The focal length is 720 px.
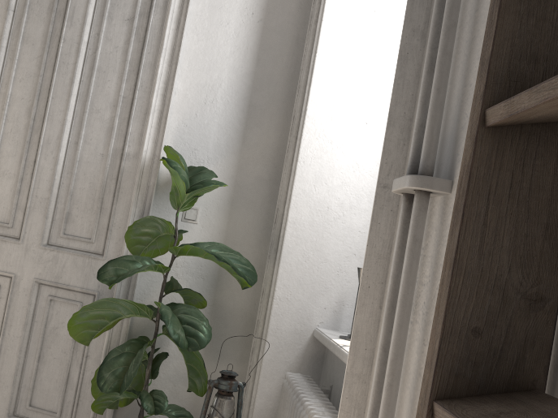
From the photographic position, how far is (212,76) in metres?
3.53

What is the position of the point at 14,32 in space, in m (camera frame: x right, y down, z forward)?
(-1.41, -0.94, 3.82)

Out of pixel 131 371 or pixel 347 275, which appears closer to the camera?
pixel 131 371

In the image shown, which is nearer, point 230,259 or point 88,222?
point 230,259

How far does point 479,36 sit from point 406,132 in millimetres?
306

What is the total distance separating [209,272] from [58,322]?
31.2 inches

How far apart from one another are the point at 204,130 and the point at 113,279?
0.95m

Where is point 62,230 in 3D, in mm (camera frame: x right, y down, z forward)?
(-1076, 109, 3580)

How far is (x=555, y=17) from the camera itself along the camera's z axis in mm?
637

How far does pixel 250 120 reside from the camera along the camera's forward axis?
11.6 ft

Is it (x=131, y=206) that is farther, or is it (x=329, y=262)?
(x=131, y=206)

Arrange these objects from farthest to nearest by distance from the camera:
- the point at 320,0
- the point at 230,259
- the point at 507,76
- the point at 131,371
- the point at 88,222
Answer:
the point at 88,222 → the point at 320,0 → the point at 230,259 → the point at 131,371 → the point at 507,76

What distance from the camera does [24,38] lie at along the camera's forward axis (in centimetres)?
380

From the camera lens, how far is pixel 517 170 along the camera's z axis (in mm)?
632

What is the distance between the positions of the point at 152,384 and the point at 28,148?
1370 mm

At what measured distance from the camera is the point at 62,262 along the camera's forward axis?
355 cm

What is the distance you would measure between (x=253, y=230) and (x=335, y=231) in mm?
502

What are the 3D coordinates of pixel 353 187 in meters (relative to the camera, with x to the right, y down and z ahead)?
(0.33, -0.10, 3.20)

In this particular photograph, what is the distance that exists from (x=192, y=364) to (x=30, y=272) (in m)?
1.03

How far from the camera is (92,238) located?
3.53 meters

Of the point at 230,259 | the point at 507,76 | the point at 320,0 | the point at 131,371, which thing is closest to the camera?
the point at 507,76

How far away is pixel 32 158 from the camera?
3695 mm

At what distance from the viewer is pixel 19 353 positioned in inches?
140
